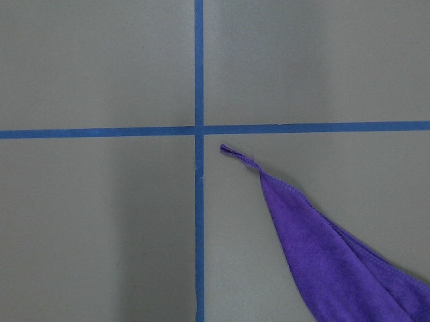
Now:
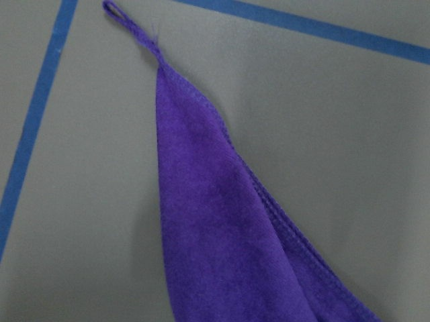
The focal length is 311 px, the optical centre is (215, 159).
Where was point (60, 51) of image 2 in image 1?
[203, 178]
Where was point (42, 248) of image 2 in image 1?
[224, 287]
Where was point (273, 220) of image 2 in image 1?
[346, 242]
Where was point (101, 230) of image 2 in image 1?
[253, 270]
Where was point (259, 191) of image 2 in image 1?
[335, 228]
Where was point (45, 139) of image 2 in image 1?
[208, 228]
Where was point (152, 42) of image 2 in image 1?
[252, 160]
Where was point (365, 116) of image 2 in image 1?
[383, 169]
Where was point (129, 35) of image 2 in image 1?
[237, 159]
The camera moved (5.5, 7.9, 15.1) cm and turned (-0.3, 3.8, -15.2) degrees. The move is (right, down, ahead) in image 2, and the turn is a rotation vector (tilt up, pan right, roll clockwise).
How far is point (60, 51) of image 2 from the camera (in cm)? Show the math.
In image 1: (203, 178)
Lens distortion: small
Corrected for the turn = (203, 178) rotated by (0.3, -3.8, 15.2) degrees = (178, 170)
Parallax in y = 170 - 51 = 119 px
Pixels from centre = 170 - 159 = 11 px
Depth = (focal length × move down - pixels from centre × move ahead) / parallax = (311 × 7.9 - 11 × 15.1) / 119 = (2456.9 - 166.1) / 119 = 2290.8 / 119 = 19.3 cm
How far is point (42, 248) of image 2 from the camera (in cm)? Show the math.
In image 1: (224, 287)
Lens distortion: small
Corrected for the turn = (224, 287) rotated by (0.3, -3.8, 15.2) degrees = (170, 281)
Parallax in x = 170 - 42 = 128 px
Pixels from centre = 170 - 215 = -45 px
Depth = (focal length × move right - pixels from centre × move ahead) / parallax = (311 × 5.5 - (-45) × 15.1) / 128 = (1710.5 - (-679.5)) / 128 = 2390 / 128 = 18.7 cm
